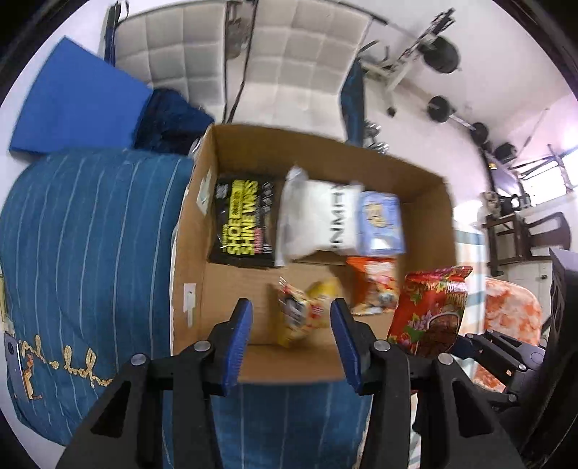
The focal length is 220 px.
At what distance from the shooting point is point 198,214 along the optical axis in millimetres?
221

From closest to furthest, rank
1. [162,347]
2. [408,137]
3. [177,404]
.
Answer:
[177,404]
[162,347]
[408,137]

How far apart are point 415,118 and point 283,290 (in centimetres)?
195.8

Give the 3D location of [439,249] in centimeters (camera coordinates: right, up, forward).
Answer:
(22.2, -0.3, 27.4)

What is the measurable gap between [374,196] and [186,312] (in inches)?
10.89

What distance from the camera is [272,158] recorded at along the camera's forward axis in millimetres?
256

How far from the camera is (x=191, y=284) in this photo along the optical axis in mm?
214

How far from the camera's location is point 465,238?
373 mm

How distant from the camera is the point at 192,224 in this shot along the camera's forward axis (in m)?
0.21

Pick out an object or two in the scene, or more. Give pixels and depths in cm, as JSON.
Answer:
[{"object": "white pouch", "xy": [314, 217], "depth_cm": 24.8}, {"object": "yellow snack packet", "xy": [307, 313], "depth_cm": 25.0}, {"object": "orange packet", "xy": [376, 284], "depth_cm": 25.9}, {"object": "pale blue tissue pack", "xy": [379, 220], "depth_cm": 28.5}, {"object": "black shoe-shine wipes pack", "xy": [241, 220], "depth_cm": 26.5}]

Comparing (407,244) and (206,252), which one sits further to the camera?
(407,244)

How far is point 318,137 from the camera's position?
214 mm

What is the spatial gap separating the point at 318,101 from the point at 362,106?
548mm

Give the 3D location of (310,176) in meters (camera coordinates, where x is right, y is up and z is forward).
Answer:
(0.030, 0.097, 0.289)

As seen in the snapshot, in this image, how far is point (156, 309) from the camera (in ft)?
0.80

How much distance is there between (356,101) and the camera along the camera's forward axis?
1.06 m

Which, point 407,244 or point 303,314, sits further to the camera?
point 407,244

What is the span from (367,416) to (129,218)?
486 mm
